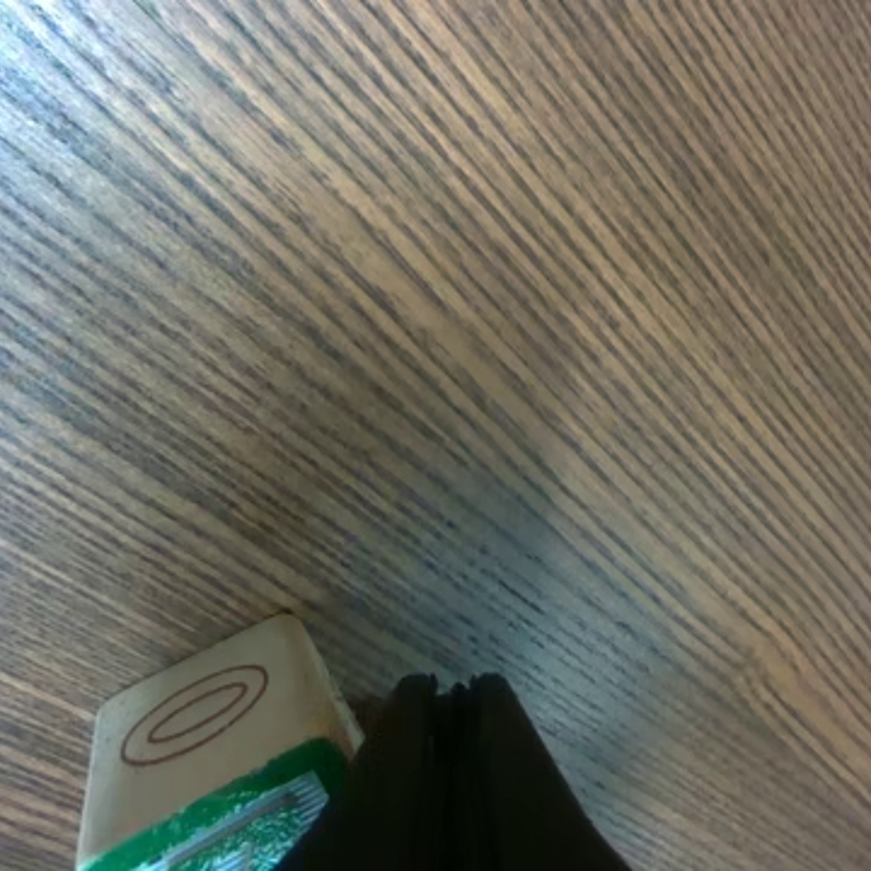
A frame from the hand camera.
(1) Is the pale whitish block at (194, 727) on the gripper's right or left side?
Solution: left
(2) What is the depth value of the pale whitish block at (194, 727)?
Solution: 9.6 centimetres
